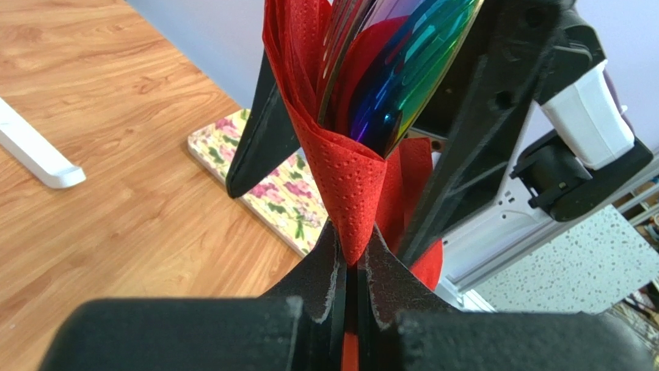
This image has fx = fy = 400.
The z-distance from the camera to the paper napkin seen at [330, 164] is 10.1 cm.
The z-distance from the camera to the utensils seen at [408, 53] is 10.9 cm.
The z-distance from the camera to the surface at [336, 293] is 8.2 cm.
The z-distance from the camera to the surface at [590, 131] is 37.6 cm.
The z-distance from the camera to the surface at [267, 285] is 58.1 cm.
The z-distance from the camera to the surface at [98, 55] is 64.8 cm.
